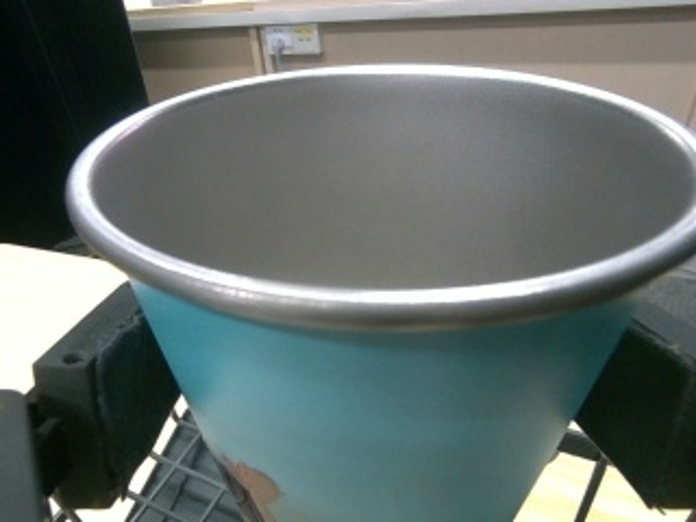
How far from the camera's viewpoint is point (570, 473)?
25.4 centimetres

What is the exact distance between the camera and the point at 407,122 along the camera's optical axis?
0.11m

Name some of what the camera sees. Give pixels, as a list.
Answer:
- blue cup [383,368]
- dark wire rack [188,479]

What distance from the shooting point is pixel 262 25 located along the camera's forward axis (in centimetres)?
145.6

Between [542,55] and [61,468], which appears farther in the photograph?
[542,55]

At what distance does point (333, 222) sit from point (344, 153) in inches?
0.73

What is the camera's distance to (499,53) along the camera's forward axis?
128.7 cm

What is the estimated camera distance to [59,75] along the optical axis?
1.04m

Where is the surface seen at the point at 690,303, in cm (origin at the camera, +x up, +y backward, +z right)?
(-11.8, -135.6, 94.7)

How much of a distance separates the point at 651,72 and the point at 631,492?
129.4 cm

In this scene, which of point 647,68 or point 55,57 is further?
point 647,68

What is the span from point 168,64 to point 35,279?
57.29 inches

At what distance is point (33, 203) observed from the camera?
3.592 feet

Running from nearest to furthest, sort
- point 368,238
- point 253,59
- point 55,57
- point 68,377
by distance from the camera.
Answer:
point 68,377
point 368,238
point 55,57
point 253,59

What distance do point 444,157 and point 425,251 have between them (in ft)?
0.08

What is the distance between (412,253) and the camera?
126 mm

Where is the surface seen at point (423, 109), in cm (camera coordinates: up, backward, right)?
(3.4, -10.7, 1.7)

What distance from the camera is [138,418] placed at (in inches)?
2.94
